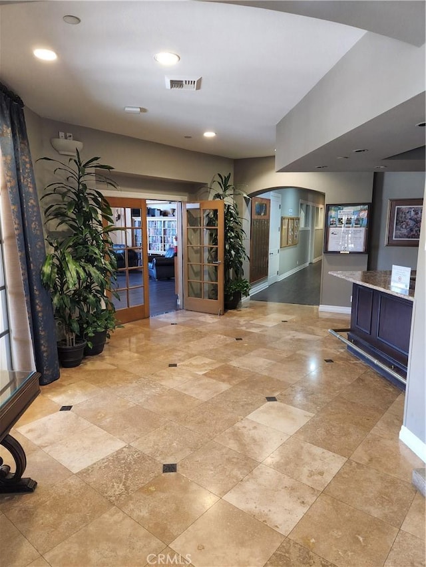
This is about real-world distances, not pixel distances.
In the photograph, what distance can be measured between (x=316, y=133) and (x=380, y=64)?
105 cm

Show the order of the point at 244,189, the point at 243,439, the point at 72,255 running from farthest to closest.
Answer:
the point at 244,189
the point at 72,255
the point at 243,439

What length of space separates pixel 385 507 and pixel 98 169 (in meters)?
5.00

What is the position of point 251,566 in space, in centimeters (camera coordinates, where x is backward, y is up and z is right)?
(-170, -137, 19)

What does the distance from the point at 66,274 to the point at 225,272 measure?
3.53 metres

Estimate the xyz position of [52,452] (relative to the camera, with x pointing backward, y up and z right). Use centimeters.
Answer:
(-255, -123, -116)

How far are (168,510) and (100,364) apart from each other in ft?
8.02

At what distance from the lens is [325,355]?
4.48 m

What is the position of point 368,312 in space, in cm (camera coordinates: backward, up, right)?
(-421, -35, 186)

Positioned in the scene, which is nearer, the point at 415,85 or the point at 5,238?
the point at 415,85

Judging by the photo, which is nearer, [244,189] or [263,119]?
[263,119]

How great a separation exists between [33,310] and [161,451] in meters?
1.94

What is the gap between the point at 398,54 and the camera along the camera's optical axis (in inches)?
86.5

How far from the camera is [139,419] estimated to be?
2.99m

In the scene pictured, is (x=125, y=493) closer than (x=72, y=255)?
Yes

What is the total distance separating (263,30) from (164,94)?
56.2 inches

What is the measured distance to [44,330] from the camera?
3609 millimetres

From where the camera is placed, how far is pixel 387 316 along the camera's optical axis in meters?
3.82

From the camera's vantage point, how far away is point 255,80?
3.18m

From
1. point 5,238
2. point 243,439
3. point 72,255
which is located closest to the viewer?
point 243,439

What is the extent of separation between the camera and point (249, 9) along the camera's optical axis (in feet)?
6.91

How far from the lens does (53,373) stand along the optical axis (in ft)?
12.2

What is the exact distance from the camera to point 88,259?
430cm
